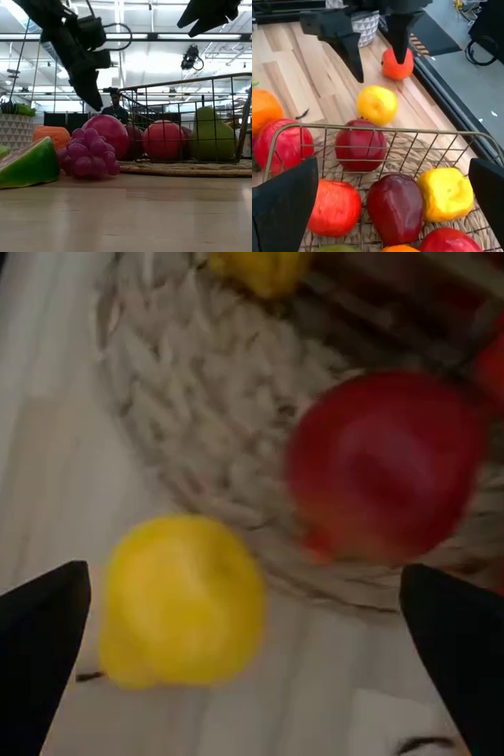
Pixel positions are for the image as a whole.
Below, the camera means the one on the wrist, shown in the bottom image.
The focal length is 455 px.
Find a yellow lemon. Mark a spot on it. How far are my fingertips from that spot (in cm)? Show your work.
Where the fingertips would meet: at (254, 587), depth ≈ 11.0 cm
Yellow lemon: at (180, 601), depth ≈ 17.5 cm
Forward = object depth − fingertip depth = 17.5 − 11.0 = 6.5 cm
Right of the fingertips ≈ -2.2 cm
Down from the fingertips ≈ 1.7 cm
Distance = √(forward² + right² + down²) = √(6.5² + (-2.2)² + 1.7²) = 7.1 cm
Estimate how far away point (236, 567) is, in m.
0.192
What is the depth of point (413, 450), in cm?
16.1
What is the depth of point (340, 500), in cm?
17.1
